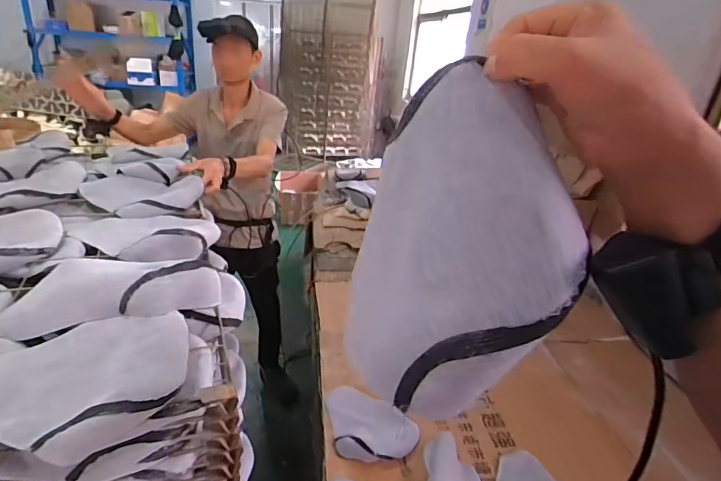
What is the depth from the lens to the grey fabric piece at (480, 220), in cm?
27.7
